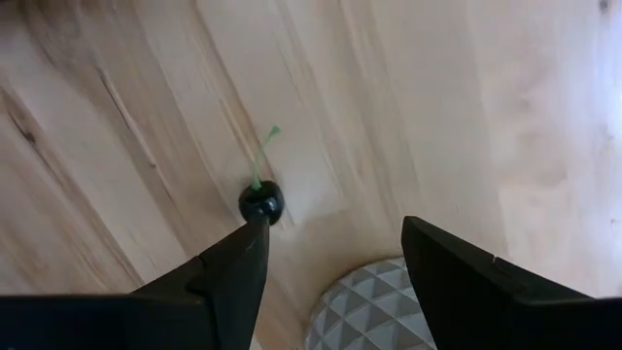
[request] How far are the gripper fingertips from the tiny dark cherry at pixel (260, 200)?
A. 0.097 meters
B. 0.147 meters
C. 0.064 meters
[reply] C.
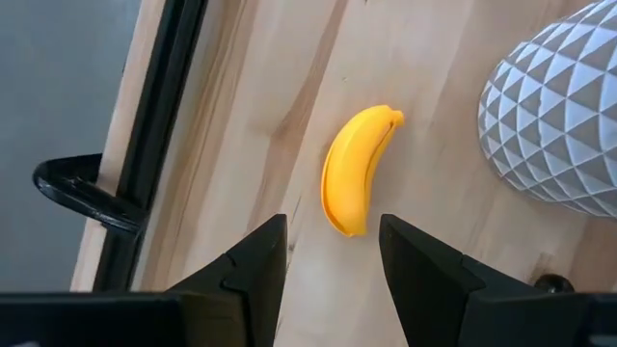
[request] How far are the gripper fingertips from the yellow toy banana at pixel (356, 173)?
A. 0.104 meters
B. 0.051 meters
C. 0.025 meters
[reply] A.
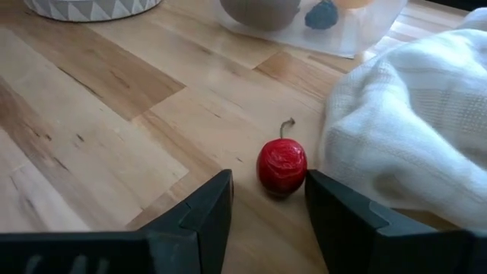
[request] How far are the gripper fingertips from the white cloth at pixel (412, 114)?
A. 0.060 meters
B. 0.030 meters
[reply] A.
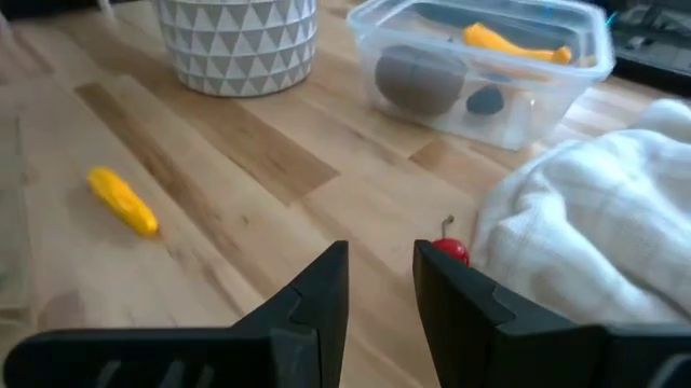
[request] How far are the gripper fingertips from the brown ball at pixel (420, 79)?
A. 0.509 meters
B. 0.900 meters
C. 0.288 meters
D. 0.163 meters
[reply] D.
